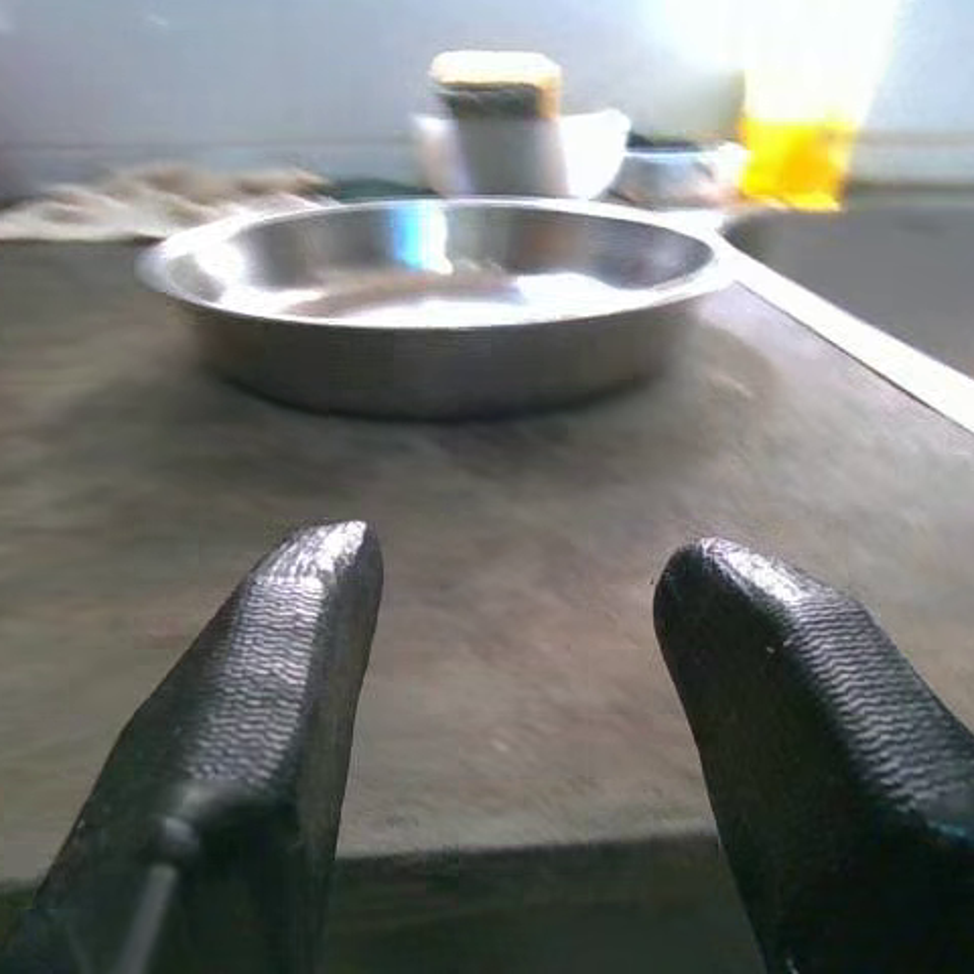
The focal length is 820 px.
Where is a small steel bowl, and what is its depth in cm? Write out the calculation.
Position in the image: (311, 339)
Edges: (185, 308), (686, 308)
Size in pixels = 686 − 185 = 501 px
Real size ≈ 13.4 cm
Distance = focal length × real size ÷ size in pixels = 820 × 13.4 ÷ 501 = 21.9 cm
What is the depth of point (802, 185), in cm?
54.6
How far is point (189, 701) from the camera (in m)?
0.064
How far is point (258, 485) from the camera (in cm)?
19.0
